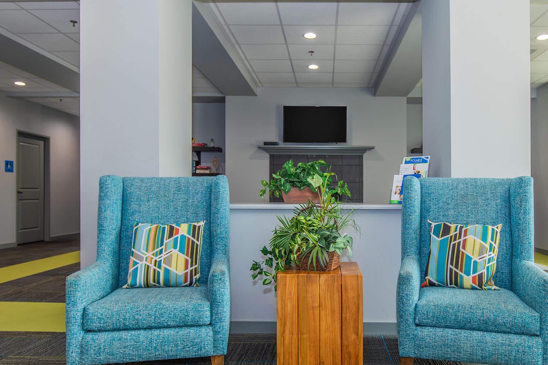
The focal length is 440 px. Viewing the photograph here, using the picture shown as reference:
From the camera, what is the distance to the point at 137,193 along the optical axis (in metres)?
2.63

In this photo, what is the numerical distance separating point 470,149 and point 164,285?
2.12 meters

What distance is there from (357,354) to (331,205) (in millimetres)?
820

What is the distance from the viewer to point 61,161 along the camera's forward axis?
9.60 meters

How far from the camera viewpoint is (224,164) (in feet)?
26.5

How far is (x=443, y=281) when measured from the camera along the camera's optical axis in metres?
2.19

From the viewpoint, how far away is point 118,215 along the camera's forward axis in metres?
2.57

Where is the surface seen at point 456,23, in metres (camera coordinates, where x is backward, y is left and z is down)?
(-2.93, -1.24, -1.08)

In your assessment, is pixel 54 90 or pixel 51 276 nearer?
pixel 51 276

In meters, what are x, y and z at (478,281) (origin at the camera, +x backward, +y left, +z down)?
(-2.12, -1.05, 0.51)

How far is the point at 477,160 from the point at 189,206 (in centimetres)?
190

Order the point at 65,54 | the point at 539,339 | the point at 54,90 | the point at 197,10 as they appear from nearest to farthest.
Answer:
the point at 539,339, the point at 197,10, the point at 65,54, the point at 54,90

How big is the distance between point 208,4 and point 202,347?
11.3 ft

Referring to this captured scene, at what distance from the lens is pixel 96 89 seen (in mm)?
3187

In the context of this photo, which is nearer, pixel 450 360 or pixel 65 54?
pixel 450 360

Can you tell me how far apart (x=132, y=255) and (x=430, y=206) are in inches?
65.9

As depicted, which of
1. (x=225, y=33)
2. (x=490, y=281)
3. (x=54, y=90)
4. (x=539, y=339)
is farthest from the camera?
(x=54, y=90)

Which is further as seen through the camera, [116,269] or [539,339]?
[116,269]

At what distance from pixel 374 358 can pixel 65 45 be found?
5.33m

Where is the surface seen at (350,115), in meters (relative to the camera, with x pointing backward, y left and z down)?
(-7.44, -1.33, -1.14)

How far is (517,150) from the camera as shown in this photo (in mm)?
2838

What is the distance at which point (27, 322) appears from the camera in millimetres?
3351

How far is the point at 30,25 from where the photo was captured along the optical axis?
204 inches
